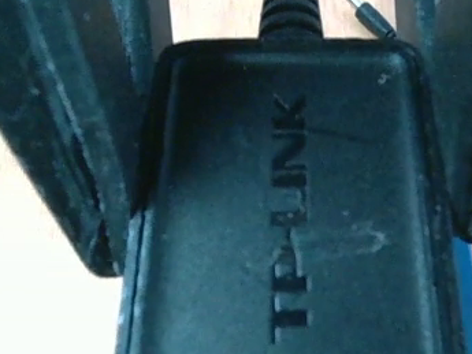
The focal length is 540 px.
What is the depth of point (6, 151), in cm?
19.7
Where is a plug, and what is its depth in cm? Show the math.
Pixel: (289, 306)
Endpoints: (136, 210), (448, 210)
Span in the image = 448 − 136 = 312 px
Physical span ≈ 2.5 cm
Distance from the camera = focal length × physical span / span in the image = 540 × 2.5 / 312 = 4.3 cm
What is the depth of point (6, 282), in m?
0.177
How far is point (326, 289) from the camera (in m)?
0.040
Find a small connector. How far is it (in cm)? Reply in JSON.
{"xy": [368, 15], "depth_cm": 23.2}
